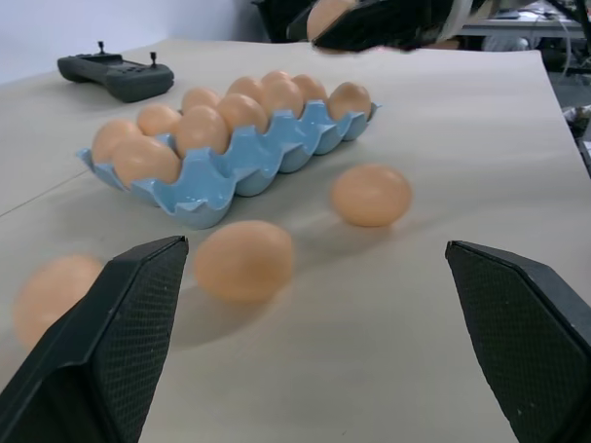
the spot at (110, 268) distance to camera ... 7.3 centimeters
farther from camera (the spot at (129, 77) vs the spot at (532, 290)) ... the spot at (129, 77)
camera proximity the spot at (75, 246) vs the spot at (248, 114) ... the spot at (75, 246)
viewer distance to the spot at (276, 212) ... 26.0 centimeters
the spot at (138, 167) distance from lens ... 23.9 centimeters
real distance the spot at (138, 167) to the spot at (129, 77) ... 30.6 centimeters
